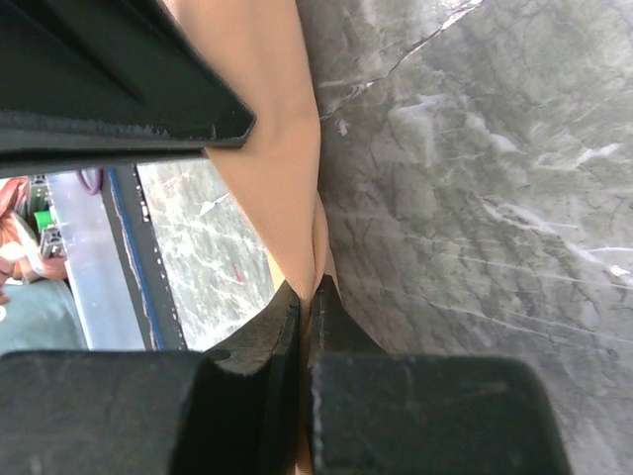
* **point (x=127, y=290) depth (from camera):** 45 cm
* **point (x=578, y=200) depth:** 10 cm
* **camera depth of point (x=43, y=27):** 8 cm
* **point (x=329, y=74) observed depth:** 16 cm
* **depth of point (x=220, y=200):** 25 cm
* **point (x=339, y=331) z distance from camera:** 9 cm
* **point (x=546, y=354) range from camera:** 12 cm
